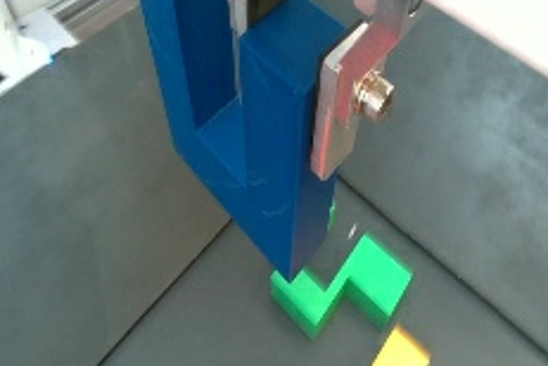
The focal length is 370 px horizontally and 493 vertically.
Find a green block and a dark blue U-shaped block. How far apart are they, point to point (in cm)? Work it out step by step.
Green block: at (371, 279), depth ~ 38.5 cm
Dark blue U-shaped block: at (252, 150), depth ~ 16.9 cm
Gap in the image plane ~ 13.8 cm
Depth gap = 38.5 - 16.9 = 21.6 cm
Total distance = sqrt(gap in the image plane**2 + depth gap**2) = sqrt(13.8**2 + 21.6**2) = 25.6 cm
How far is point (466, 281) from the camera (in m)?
0.407
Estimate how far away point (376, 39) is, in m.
0.119
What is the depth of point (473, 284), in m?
0.402
